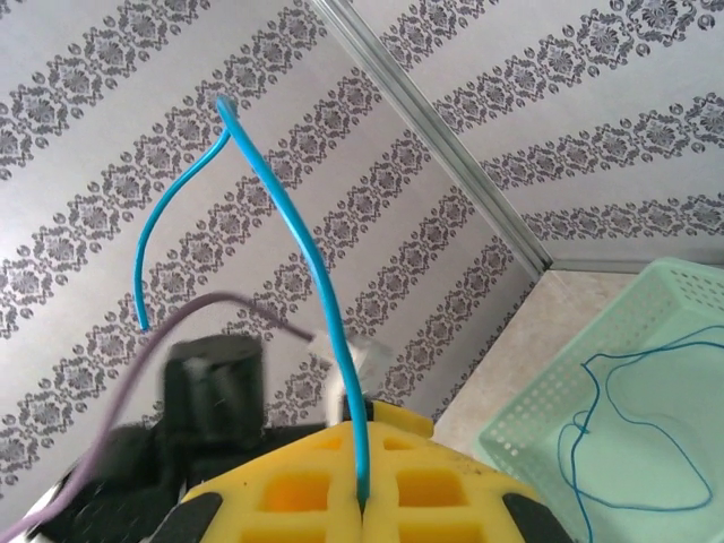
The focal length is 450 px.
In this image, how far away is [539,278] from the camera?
899 millimetres

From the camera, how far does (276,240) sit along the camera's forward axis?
2.315 ft

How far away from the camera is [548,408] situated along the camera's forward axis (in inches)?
22.61

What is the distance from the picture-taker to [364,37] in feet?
2.348

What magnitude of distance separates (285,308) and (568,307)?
0.464 meters

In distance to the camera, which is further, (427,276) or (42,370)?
(427,276)

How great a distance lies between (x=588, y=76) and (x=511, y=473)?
1.620 ft

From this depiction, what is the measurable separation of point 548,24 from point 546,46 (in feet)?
0.092

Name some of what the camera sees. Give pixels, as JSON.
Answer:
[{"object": "blue cable", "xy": [329, 294]}]

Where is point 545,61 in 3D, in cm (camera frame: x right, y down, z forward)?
(22.9, -26.8, 55.0)

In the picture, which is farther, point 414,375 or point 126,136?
point 414,375

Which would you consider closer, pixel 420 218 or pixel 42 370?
pixel 42 370

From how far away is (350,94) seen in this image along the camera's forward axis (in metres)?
0.737

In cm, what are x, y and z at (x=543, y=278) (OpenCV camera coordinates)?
(33.9, 0.5, 83.0)

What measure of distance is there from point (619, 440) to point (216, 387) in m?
0.469

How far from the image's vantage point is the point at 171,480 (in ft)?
0.965

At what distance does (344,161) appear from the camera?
29.19 inches

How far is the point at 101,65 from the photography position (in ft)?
1.957
